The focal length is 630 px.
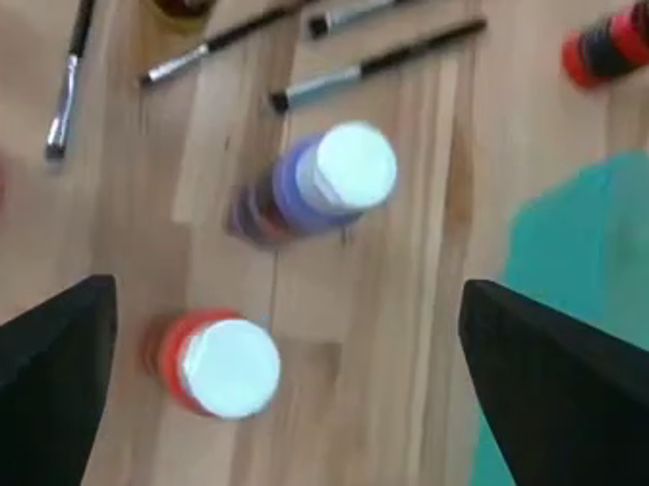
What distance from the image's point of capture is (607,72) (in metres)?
0.345

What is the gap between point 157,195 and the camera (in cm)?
27.0

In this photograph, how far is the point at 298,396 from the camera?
28.4 cm

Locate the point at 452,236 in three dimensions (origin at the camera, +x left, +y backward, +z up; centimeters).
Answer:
(-6.2, -32.3, 0.4)

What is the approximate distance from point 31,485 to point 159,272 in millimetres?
199

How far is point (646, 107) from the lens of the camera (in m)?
0.380

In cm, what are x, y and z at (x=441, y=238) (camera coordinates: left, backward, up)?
(-5.6, -32.1, 0.3)

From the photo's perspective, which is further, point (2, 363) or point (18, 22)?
point (18, 22)

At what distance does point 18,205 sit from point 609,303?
30.0 centimetres

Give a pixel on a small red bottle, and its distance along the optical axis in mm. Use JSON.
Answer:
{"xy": [219, 363], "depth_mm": 173}

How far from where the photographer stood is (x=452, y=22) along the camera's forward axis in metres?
0.338

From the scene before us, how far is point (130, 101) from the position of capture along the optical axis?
0.882 ft

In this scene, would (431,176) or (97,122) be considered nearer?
(97,122)

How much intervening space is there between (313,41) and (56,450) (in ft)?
0.861

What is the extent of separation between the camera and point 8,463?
0.065 metres

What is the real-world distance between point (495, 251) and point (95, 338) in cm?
26.9

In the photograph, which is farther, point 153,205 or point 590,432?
point 153,205

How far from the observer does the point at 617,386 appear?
0.075m
